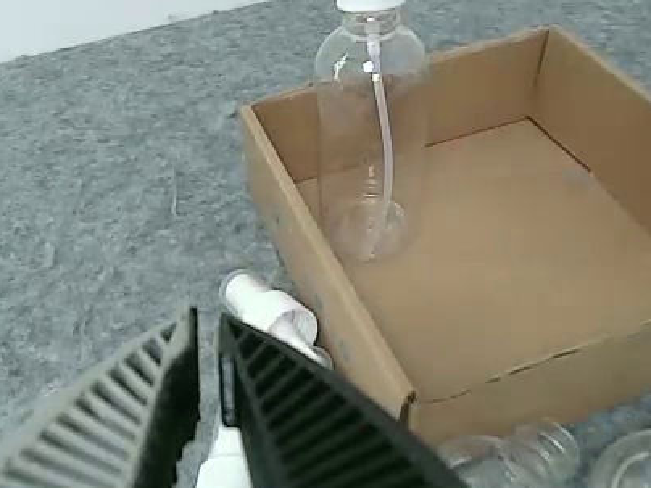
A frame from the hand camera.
Question: How far away does the cardboard box at column 535, row 237 sit from the point where this was shot? Use a full sentence.
Answer: The camera sees the cardboard box at column 535, row 237 at a depth of 379 mm.

Question: What's the camera's distance to point column 224, row 248? Tell me briefly.
Answer: The scene depth at point column 224, row 248 is 392 mm.

Question: So how far away from us is point column 635, row 57 in this picture? Use a full sentence.
Answer: Seen from the camera, point column 635, row 57 lies at a depth of 494 mm.

Question: distance from camera to point column 274, row 483? Use a full sentence.
Answer: As far as I can tell, point column 274, row 483 is 94 mm from the camera.

Question: farther from camera: point column 94, row 390 than point column 529, row 152? Answer yes or no.
Answer: No

